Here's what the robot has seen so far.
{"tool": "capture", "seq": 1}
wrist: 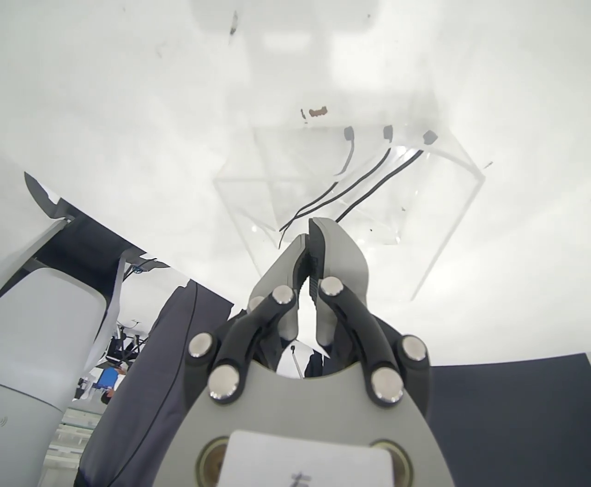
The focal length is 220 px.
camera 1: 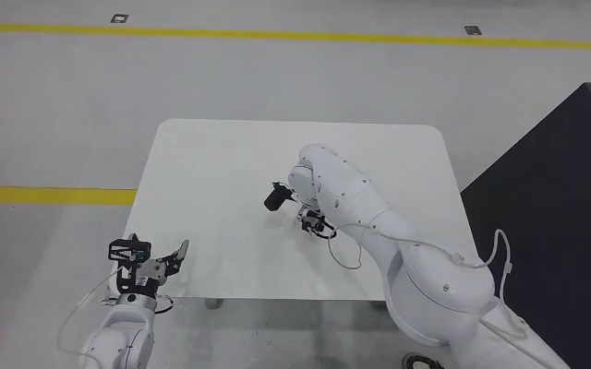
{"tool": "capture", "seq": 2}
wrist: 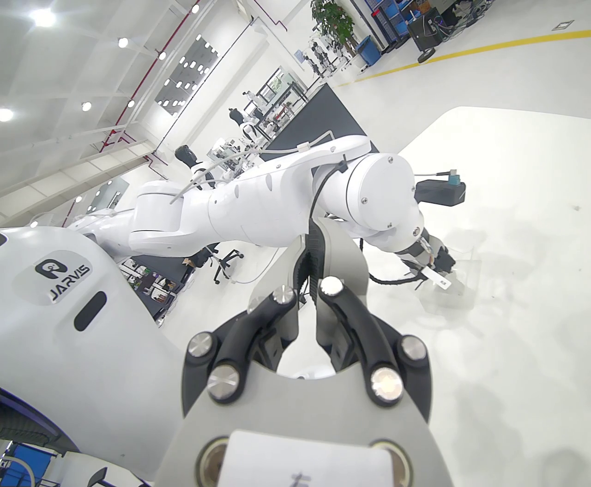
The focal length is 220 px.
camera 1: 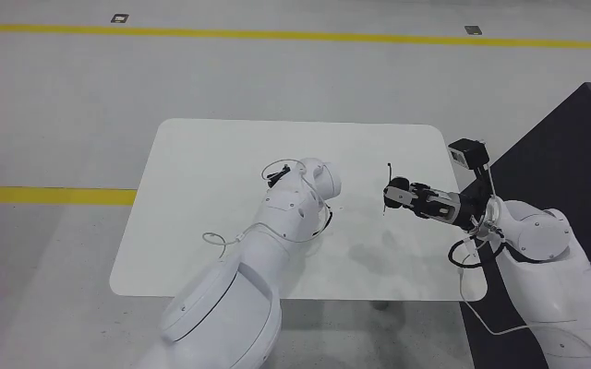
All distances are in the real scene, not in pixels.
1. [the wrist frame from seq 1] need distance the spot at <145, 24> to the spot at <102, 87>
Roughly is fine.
41 millimetres.
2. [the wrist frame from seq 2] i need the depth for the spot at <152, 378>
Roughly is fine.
348 millimetres.
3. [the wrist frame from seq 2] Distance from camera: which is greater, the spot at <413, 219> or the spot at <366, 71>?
The spot at <366, 71>.
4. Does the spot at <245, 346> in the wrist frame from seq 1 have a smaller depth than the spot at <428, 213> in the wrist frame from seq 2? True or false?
True.
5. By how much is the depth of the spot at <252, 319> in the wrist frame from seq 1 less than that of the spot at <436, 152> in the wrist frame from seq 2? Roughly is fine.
549 millimetres.
